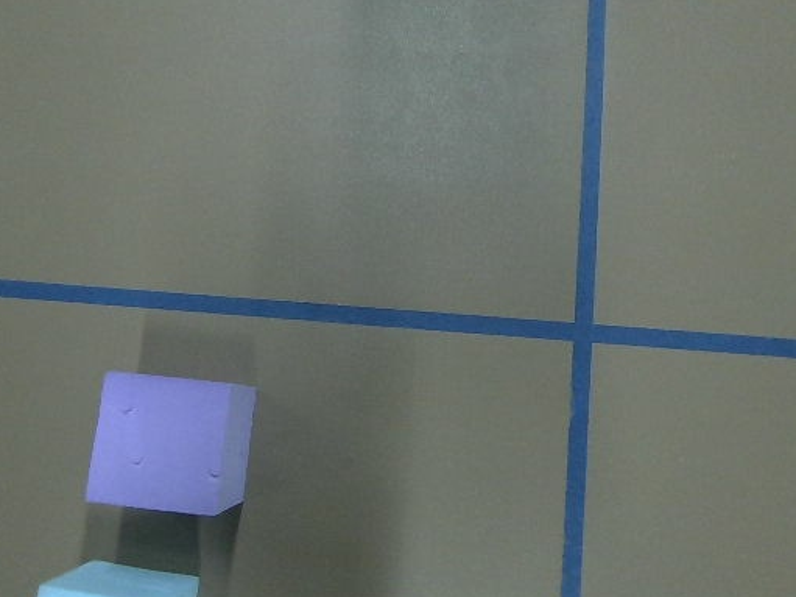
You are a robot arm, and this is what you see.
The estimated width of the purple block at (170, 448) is 0.073 m.
